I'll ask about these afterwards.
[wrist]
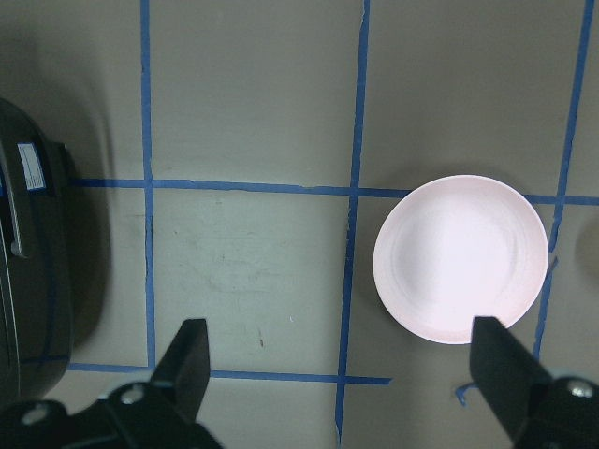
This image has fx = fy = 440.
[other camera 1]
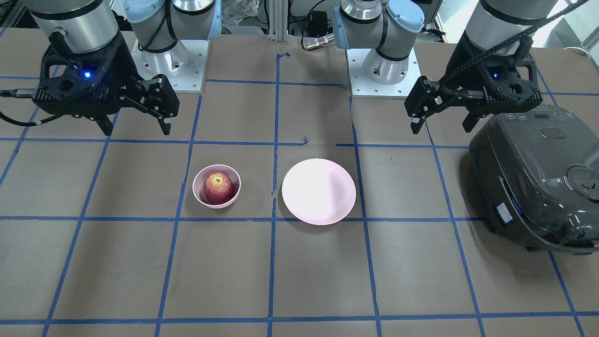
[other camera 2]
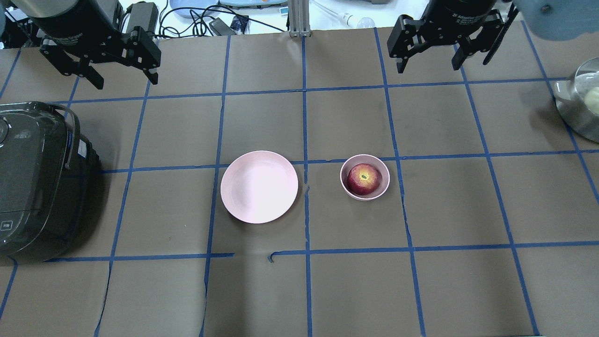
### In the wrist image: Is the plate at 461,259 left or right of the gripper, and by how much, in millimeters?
161 mm to the right

